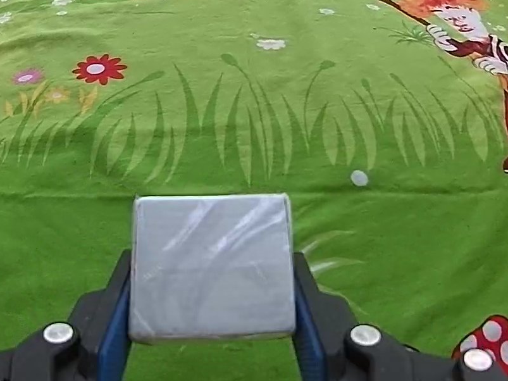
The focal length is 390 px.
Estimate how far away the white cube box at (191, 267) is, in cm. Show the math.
Real size ≈ 4.2 cm
Edges: (131, 269), (292, 266)
Size in the image = sqrt((292 - 131)^2 + (269 - 266)^2) = 161 px
Distance = focal length * real size / size in the image = 390 * 4.2 / 161 = 10.2 cm
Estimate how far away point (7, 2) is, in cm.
34.4
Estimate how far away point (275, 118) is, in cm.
23.4
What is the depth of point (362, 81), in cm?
25.4
